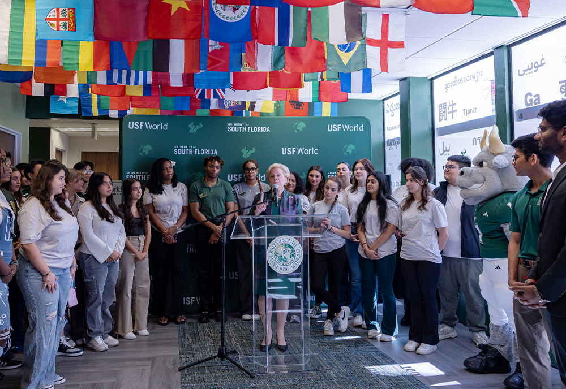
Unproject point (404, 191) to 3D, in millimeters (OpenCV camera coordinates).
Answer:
(1389, -29, 4977)

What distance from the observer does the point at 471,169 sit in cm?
331

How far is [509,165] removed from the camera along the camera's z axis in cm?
319

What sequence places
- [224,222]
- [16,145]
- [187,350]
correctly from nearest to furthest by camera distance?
[224,222]
[187,350]
[16,145]

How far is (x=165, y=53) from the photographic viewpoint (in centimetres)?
506

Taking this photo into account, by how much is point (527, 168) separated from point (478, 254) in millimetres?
1856

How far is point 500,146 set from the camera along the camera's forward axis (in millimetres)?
3207

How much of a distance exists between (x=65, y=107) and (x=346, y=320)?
263 inches

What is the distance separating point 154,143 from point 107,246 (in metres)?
1.77

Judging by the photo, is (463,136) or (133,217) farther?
(463,136)

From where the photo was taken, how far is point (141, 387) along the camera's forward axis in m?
3.15

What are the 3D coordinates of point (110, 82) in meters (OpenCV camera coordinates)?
(-2.41, -1.57, 6.08)

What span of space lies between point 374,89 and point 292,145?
158 inches

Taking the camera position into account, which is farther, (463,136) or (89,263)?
(463,136)

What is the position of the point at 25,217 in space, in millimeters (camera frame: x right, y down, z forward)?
(-1715, 156, 2893)

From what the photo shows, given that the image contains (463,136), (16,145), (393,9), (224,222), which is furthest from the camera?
(16,145)

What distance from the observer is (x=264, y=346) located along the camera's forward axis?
3457 millimetres

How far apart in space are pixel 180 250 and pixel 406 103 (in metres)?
5.34

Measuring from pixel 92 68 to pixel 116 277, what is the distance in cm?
247

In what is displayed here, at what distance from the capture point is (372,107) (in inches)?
396

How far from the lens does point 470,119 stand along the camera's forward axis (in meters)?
7.19

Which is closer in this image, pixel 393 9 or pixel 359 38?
pixel 359 38

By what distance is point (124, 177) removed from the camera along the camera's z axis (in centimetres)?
525
